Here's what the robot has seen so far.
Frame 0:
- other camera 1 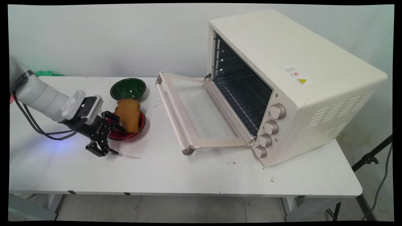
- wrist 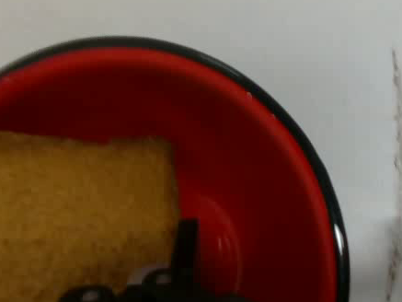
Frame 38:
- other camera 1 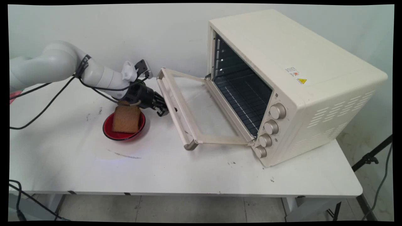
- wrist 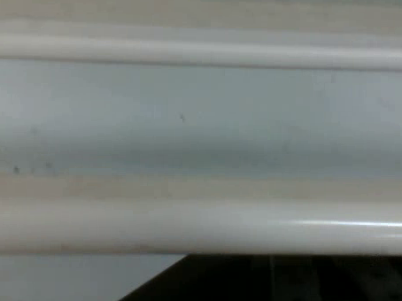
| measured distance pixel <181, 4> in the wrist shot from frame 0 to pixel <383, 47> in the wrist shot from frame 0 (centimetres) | 9.0 |
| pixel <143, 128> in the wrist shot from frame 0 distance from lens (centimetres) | 21.1 |
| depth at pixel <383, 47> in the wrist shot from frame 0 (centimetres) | 23.4 |
